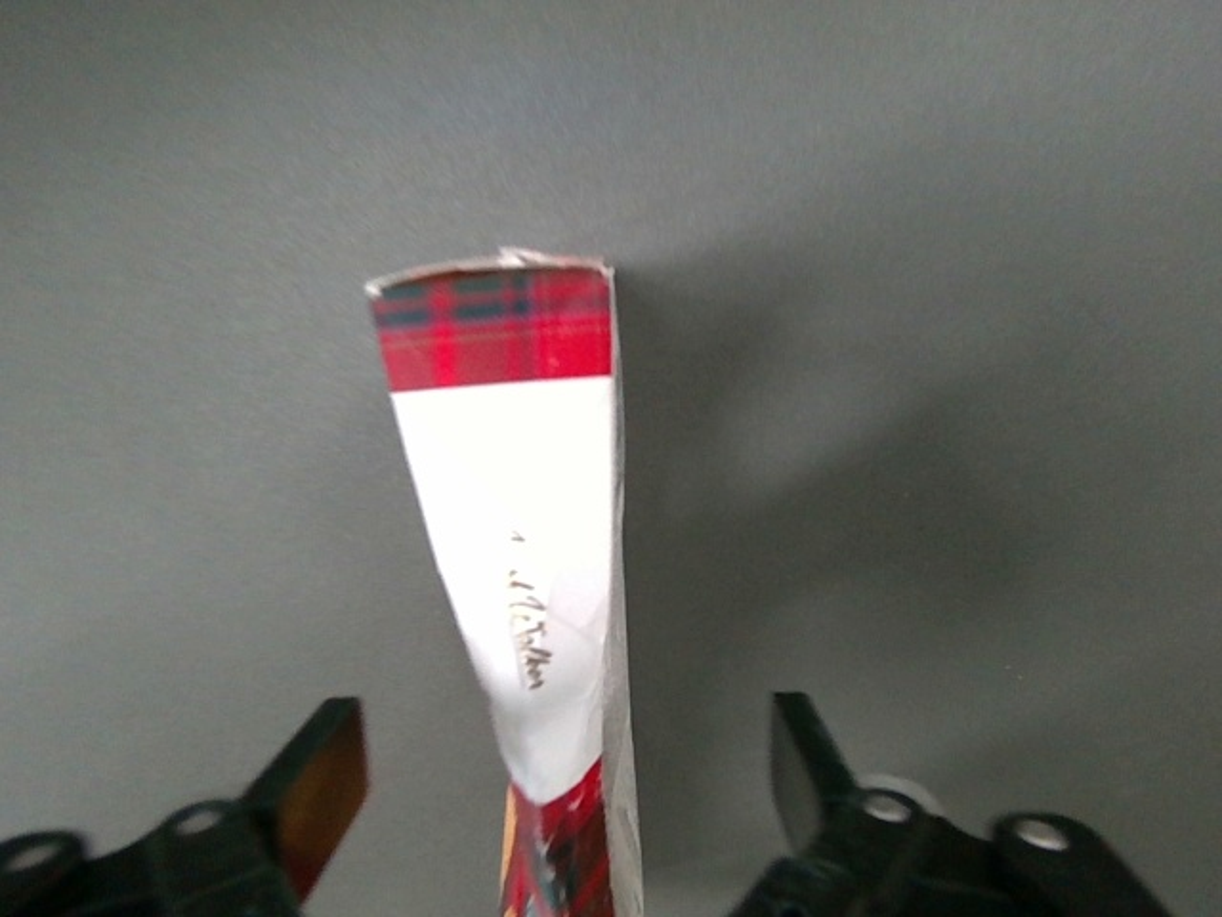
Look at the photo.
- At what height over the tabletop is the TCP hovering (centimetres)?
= 7.5
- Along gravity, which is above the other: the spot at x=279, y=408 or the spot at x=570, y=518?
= spot at x=570, y=518
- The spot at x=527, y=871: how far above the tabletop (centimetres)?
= 10.4
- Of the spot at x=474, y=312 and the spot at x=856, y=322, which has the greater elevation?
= spot at x=474, y=312
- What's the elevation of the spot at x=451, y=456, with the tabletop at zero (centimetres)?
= 10.9
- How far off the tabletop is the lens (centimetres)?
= 22.1
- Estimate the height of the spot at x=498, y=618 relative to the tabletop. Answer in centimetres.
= 10.8
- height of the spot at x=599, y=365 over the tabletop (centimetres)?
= 10.4
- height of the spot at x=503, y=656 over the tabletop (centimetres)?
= 10.8
